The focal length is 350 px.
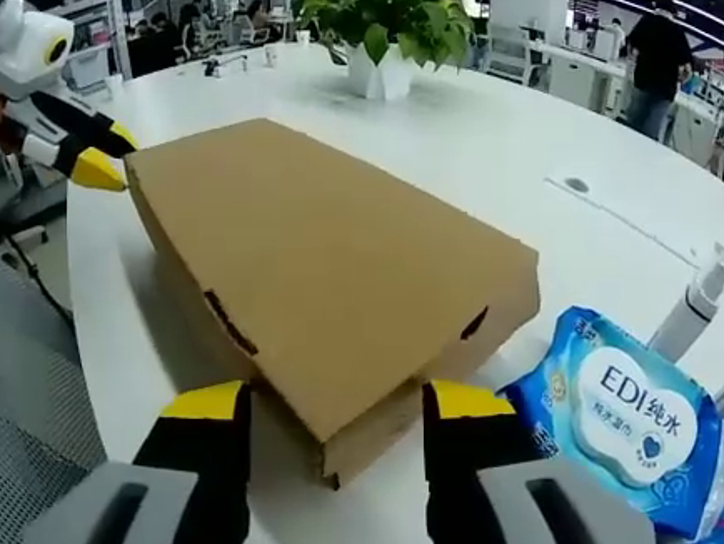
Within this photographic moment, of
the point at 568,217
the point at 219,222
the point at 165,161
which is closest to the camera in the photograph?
the point at 219,222

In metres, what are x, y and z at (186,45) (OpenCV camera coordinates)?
(-2.760, -3.532, 4.189)

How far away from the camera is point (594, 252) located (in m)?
0.322

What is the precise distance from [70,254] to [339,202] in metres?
0.336

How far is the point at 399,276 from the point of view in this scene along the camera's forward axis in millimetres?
147

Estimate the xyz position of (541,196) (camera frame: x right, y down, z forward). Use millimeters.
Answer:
(233, -91, 404)

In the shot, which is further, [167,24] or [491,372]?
[167,24]

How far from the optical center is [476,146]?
1.678 ft

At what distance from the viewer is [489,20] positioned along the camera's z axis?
163.77 inches

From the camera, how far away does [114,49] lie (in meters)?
1.493

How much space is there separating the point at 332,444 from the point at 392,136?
19.98 inches

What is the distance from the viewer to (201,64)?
3.957 ft

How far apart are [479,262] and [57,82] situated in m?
0.373

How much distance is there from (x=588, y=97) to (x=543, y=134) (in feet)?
8.398

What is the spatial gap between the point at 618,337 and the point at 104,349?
38.2 cm

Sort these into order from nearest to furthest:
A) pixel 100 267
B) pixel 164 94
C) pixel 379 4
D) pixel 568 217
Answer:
pixel 100 267, pixel 568 217, pixel 379 4, pixel 164 94

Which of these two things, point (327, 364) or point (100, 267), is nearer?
point (327, 364)

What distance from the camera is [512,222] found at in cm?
35.8

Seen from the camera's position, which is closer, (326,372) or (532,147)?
(326,372)

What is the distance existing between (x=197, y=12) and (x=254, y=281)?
22.030 ft

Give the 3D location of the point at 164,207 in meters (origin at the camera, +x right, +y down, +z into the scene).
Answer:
(-0.113, -0.035, 0.177)

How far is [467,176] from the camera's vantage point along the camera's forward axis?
1.421 ft

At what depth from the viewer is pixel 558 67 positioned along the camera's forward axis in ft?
7.516
